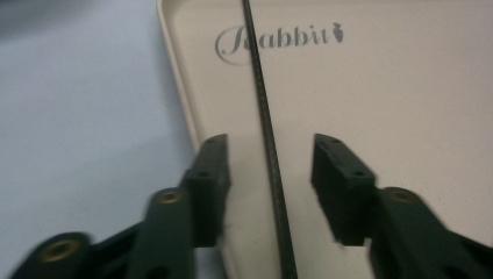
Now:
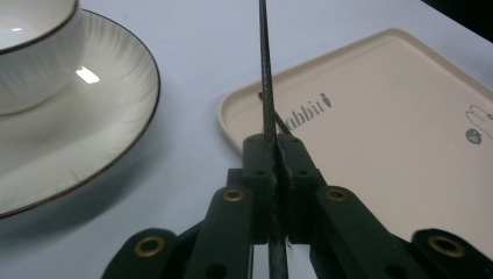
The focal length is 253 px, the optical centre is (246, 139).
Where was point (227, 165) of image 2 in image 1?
[146, 58]
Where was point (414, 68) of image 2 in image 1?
out of view
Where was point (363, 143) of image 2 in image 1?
[365, 98]
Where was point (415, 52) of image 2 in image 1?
out of view
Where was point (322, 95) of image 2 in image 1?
[336, 26]
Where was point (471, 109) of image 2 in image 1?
out of view
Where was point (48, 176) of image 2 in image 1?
out of view
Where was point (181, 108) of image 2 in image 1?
out of view
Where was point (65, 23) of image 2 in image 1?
out of view
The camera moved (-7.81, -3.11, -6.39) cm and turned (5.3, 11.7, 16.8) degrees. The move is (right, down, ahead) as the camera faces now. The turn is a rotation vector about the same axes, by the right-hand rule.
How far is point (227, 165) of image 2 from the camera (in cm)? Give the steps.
Match in image 1: (146, 58)
Lens distortion: small
Without the rotation = (146, 58) rotated by (-5.3, -11.7, -16.8) degrees = (65, 118)
Shift in x = 65 − 227 = -162 px
Pixels from centre = 65 − 246 = -181 px
Depth = (focal length × move right − pixels from centre × move ahead) ÷ shift = (253 × (-7.81) − (-181) × (-6.39)) ÷ (-162) = (-1975.93 − 1156.59) ÷ (-162) = -3132.52 ÷ (-162) = 19.3 cm
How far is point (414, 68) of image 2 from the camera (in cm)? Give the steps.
Match in image 1: out of view, so can't triangulate
Estimated depth ≈ 35.8 cm
